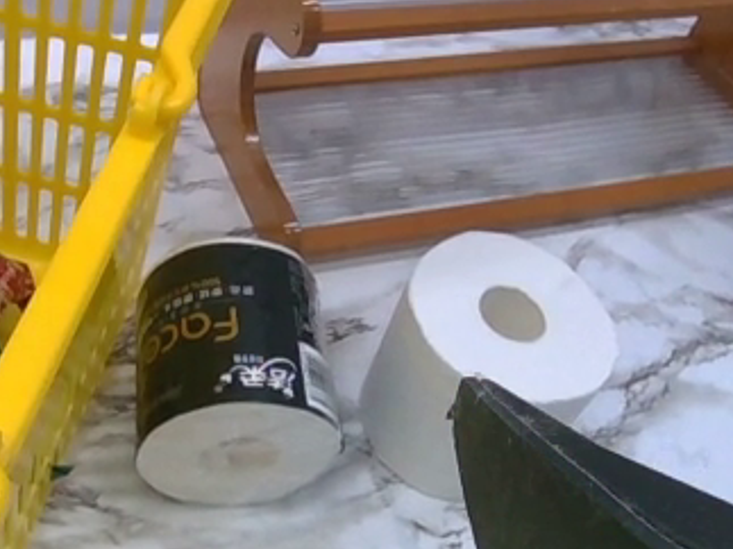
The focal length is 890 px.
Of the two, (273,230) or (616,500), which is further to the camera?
(273,230)

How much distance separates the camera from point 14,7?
422mm

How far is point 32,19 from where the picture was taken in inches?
16.79

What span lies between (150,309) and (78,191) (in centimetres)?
9.5

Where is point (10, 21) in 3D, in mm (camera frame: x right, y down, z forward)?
(-179, -128, 428)

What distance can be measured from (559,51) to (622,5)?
0.758 ft

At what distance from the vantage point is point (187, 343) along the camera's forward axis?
41.6 centimetres

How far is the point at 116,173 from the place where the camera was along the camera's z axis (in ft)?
0.913

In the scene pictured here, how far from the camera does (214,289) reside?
433 millimetres

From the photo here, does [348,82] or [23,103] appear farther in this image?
[348,82]

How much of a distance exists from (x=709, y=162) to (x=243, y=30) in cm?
42.7

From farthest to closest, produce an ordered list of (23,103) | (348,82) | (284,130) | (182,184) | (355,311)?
(348,82) > (284,130) > (182,184) > (355,311) > (23,103)

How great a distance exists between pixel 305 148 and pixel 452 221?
129 millimetres

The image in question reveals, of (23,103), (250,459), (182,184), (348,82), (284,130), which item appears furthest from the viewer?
(348,82)

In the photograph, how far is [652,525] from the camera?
90 millimetres

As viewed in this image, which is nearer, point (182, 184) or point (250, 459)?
point (250, 459)

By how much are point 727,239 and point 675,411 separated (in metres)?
0.192

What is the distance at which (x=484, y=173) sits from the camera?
27.65 inches

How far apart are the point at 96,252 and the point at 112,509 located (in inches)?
9.17

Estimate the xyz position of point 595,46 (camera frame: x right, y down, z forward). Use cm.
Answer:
(20.2, -20.4, 83.5)

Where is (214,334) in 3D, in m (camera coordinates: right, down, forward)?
(-0.072, 0.028, 0.416)

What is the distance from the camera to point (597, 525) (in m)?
0.095

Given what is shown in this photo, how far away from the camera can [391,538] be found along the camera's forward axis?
0.477 meters
